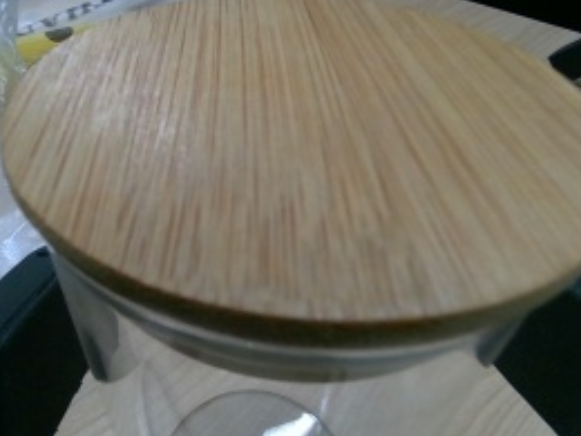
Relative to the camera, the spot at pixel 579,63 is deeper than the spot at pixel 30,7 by 4.8 cm.
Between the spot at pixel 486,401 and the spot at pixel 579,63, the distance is 28.2 cm.
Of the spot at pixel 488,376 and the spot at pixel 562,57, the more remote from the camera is the spot at pixel 562,57.
